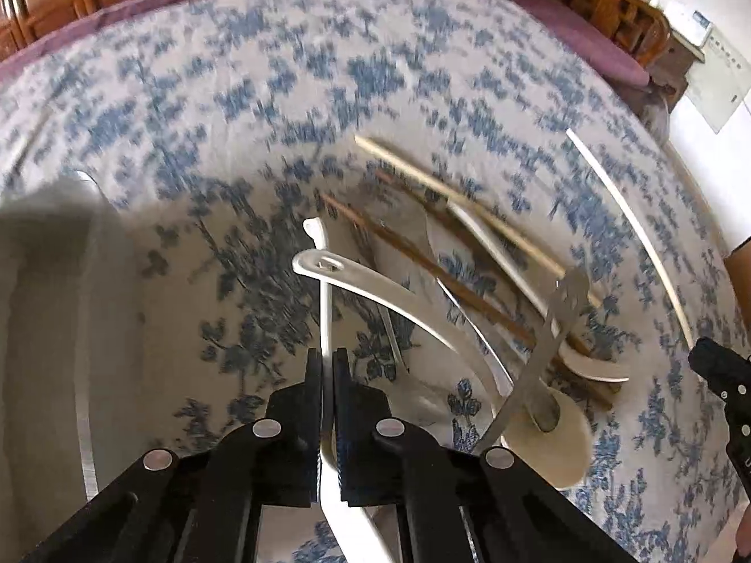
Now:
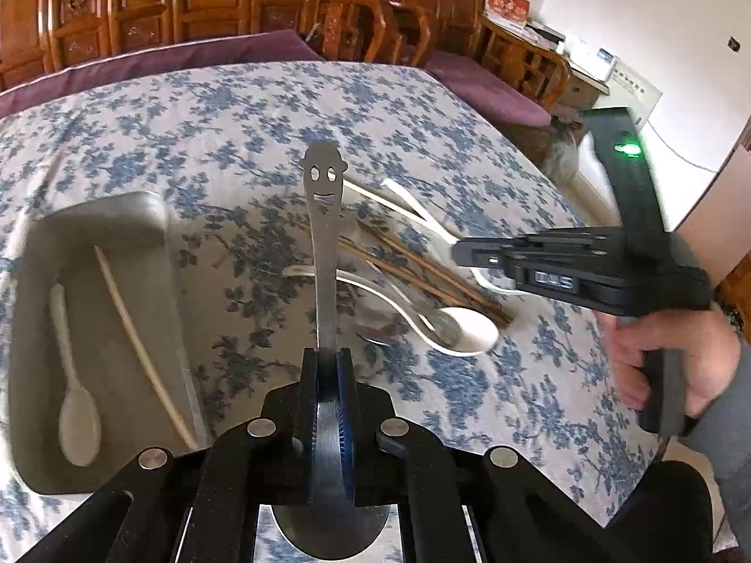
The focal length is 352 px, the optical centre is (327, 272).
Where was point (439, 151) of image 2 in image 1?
[543, 103]
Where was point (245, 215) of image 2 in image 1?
[249, 193]
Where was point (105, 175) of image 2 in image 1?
[85, 138]
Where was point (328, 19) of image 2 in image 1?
out of view
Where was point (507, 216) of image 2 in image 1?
[629, 210]
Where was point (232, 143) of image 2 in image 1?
[250, 81]
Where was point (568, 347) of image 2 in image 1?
[673, 423]
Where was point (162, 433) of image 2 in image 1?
hidden
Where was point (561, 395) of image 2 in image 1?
[649, 495]
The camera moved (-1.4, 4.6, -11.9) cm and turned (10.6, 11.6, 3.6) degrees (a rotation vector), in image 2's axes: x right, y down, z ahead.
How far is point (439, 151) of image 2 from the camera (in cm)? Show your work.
Match in image 1: (543, 103)
Lens distortion: too large to triangulate
Estimated depth ≈ 44.9 cm
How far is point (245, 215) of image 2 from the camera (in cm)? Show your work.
Match in image 1: (249, 193)
Lens distortion: small
Corrected for the turn = (249, 193) rotated by (-10.6, -11.6, -3.6) degrees = (169, 264)
Disparity in x = 169 − 245 = -76 px
Pixels from centre = 169 − 327 = -158 px
Depth = (focal length × move right − pixels from centre × move ahead) ÷ disparity = (352 × (-1.4) − (-158) × (-11.9)) ÷ (-76) = (-492.8 − 1880.2) ÷ (-76) = -2373 ÷ (-76) = 31.2 cm
